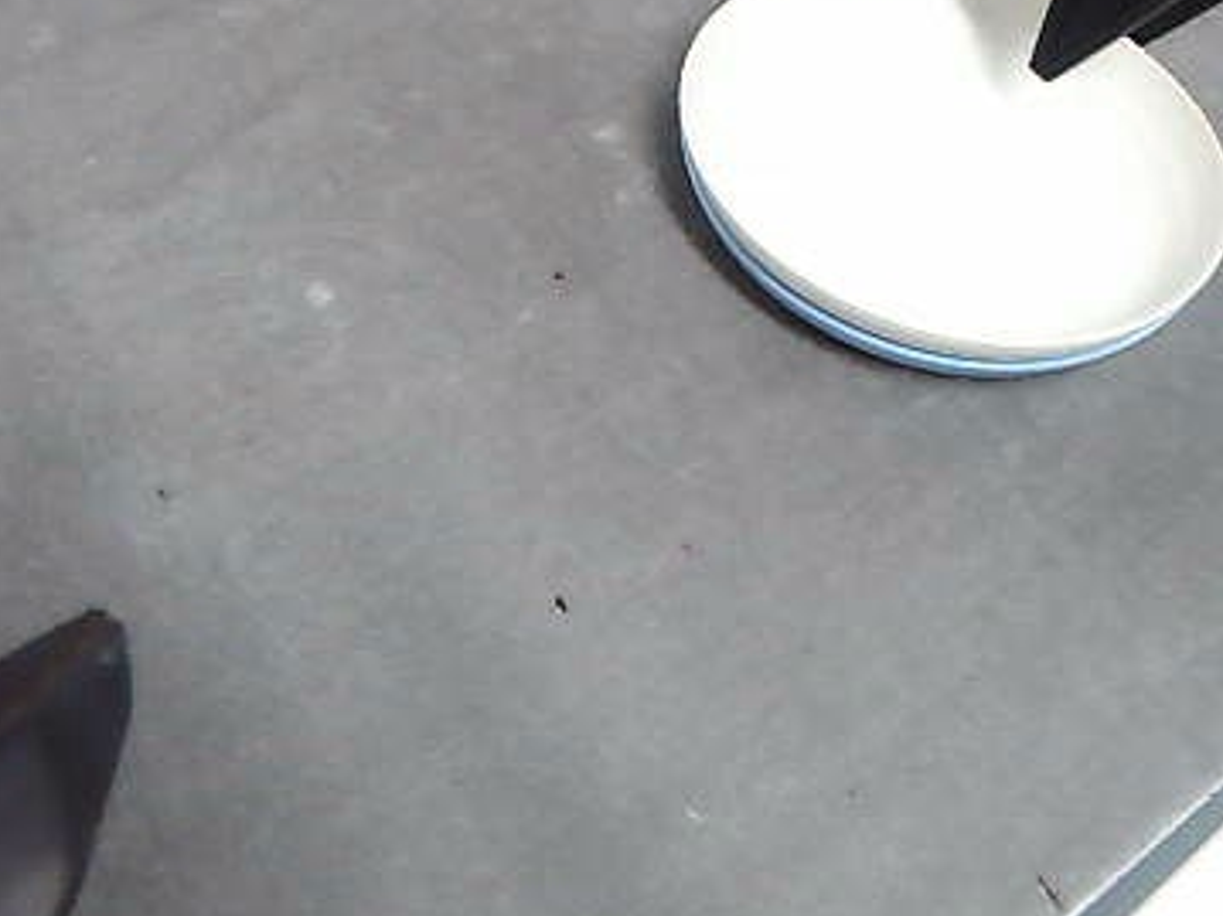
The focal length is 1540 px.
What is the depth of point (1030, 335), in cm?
52.5
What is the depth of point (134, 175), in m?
0.53
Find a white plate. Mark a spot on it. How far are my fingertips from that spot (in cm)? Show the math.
Where the fingertips would meet: pixel (720, 644), depth ≈ 12.3 cm
White plate: pixel (958, 212), depth ≈ 56.1 cm
Ahead = object depth − fingertip depth = 56.1 − 12.3 = 43.8 cm
Right of the fingertips ≈ 9.0 cm
Down from the fingertips ≈ -5.2 cm
Straight-line distance = √(ahead² + right² + down²) = √(43.8² + 9.0² + (-5.2)²) = 45.0 cm
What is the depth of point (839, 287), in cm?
52.8
